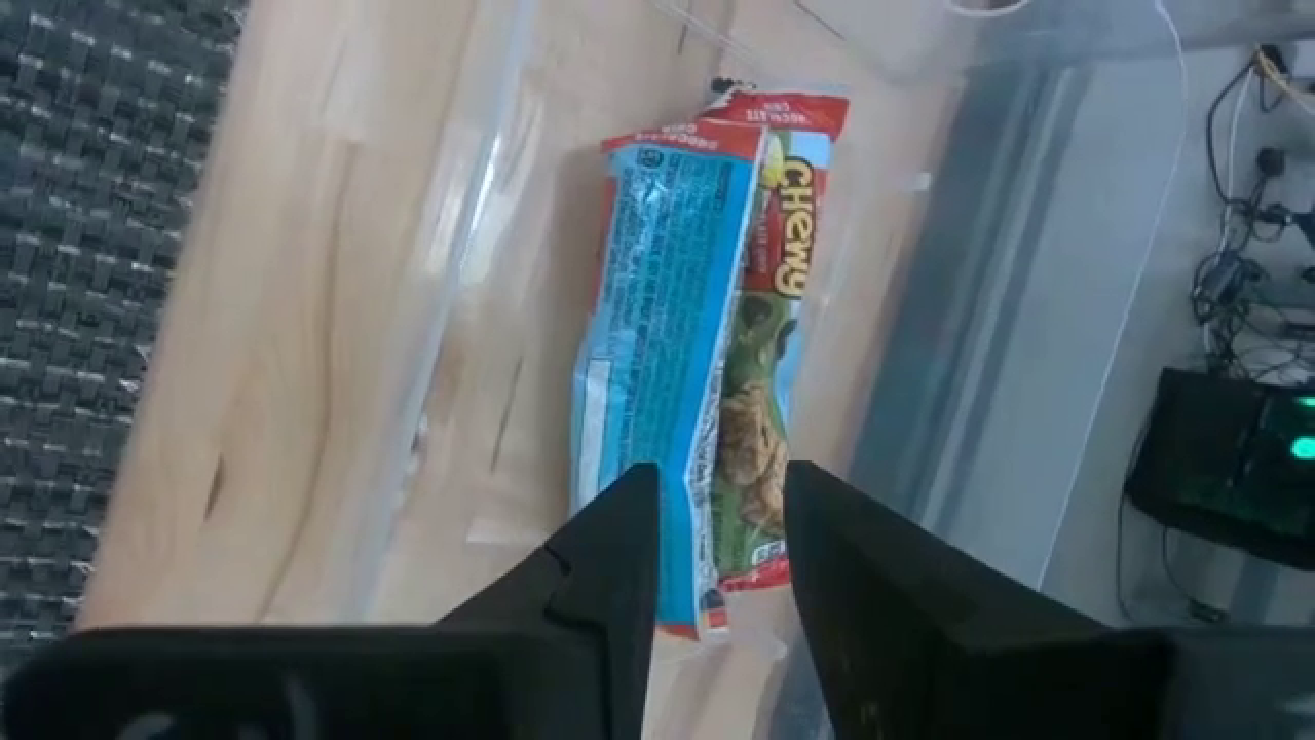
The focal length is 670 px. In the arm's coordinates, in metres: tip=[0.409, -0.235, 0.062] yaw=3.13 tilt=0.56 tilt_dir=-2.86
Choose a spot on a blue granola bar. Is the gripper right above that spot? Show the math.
Blue granola bar: at (656, 327)
Where the gripper would land: (589, 414)
Gap right in the picture ≈ 0.014 m
Gap up in the picture ≈ 0.019 m
Picture right, in the arm's axes = (cos(yaw), sin(yaw)) = (cos(3.13), sin(3.13)) = (-1.000, 0.012)
Picture up, in the arm's axes = (-sin(yaw), cos(yaw)) = (-0.012, -1.000)
Move = gap right · picture right + gap up · picture up = 0.014 · (-1.000, 0.012) + 0.019 · (-0.012, -1.000) = (-0.014, -0.019) m
New position = tip + move = (0.409, -0.235) + (-0.014, -0.019) = (0.395, -0.254) m
Distance to move = √((-0.014)² + (-0.019)²) = 0.024 m
Lined up (within 0.02 m)? 0.024 ≥ 0.02, so no
